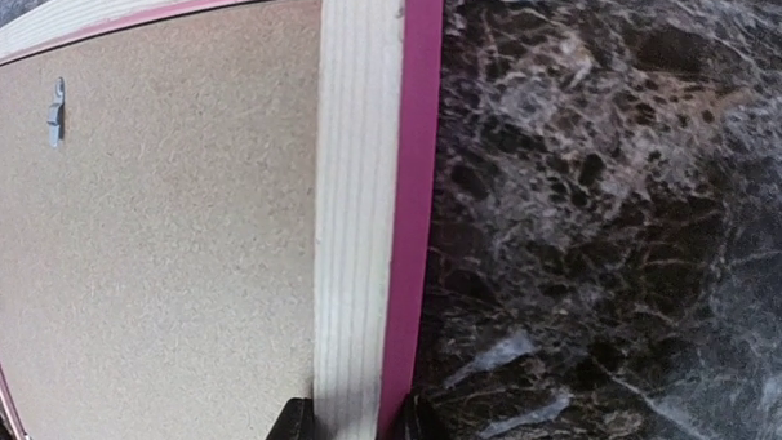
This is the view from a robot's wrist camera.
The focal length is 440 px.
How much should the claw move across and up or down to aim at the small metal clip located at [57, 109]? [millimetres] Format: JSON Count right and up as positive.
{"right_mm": -111, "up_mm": 57}
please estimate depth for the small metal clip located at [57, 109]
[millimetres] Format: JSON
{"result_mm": 134}
